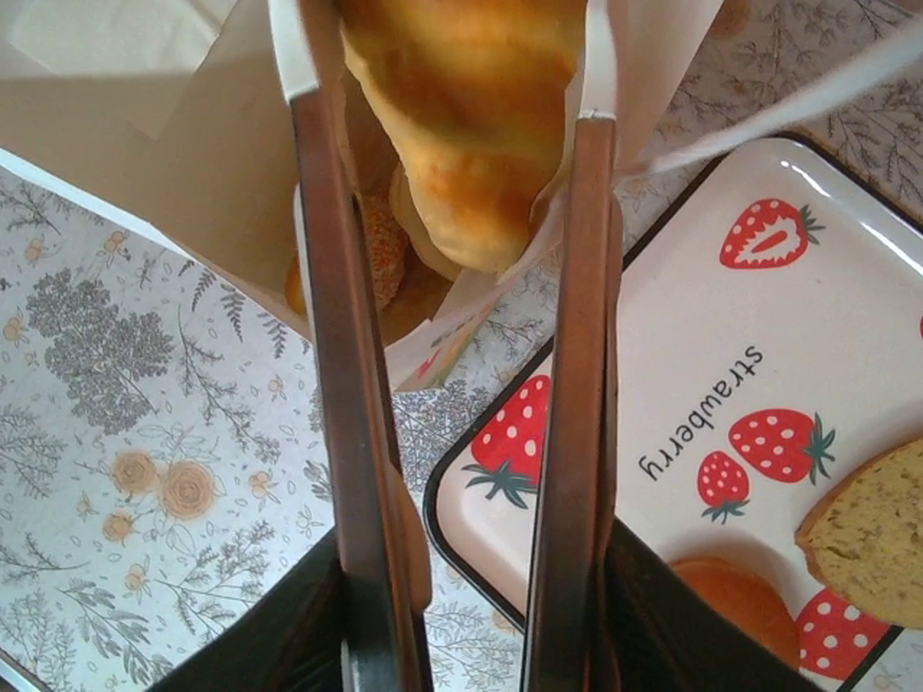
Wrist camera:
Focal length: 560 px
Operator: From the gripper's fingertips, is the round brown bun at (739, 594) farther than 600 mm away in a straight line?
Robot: No
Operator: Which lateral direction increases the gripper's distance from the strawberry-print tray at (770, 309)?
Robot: left
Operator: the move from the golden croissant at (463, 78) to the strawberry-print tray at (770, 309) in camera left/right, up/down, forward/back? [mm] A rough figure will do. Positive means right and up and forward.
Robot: [199, -33, 239]
